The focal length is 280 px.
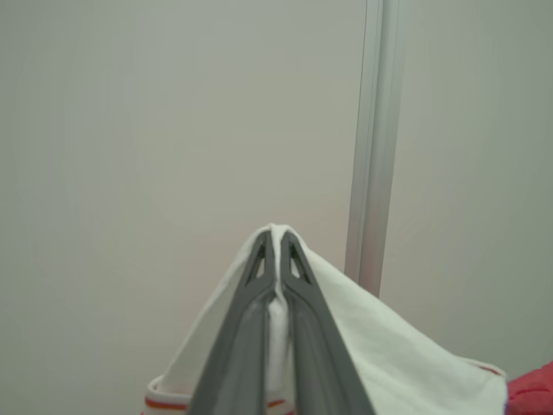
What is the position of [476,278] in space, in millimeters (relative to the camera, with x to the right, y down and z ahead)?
(353, 125, 492)

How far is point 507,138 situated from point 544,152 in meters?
0.109

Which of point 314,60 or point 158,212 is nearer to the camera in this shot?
point 158,212

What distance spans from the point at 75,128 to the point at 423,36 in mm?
435

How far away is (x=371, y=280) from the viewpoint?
0.417 m

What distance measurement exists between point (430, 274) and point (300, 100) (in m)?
0.343

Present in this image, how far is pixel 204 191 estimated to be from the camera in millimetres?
306

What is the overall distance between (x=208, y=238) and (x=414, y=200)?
0.992ft

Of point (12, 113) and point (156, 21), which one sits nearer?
point (12, 113)

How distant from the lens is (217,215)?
31.4 cm

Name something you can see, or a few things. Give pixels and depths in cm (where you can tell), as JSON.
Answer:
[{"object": "garment", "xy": [387, 346]}, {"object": "metal post", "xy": [372, 144], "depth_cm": 38.5}]

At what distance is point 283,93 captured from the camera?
32.2 cm

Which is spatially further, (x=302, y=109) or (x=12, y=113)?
(x=302, y=109)

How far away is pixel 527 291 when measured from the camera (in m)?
0.548

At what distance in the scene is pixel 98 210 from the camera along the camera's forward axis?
0.270 meters

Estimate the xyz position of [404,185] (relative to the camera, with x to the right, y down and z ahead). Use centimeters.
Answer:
(18.6, -3.2, 41.0)

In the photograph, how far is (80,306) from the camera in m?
0.273

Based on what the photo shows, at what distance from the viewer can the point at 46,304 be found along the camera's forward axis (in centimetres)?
26.1
